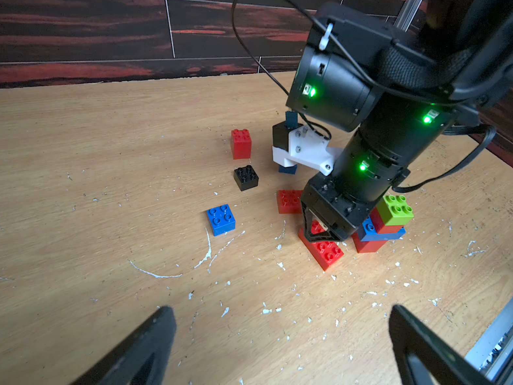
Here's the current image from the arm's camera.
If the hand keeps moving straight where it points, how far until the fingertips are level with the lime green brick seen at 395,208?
Approx. 173 millimeters.
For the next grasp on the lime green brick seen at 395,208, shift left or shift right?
For the lime green brick seen at 395,208, it's right.
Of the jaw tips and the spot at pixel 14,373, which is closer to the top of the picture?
The jaw tips are closer to the top edge than the spot at pixel 14,373.
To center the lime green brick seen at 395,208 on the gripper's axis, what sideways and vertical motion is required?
The in-plane displacement from the gripper axis to the lime green brick seen at 395,208 amounts to 150 millimeters to the right and 55 millimeters down.
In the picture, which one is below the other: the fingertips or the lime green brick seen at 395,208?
In the picture, the fingertips are below the lime green brick seen at 395,208.
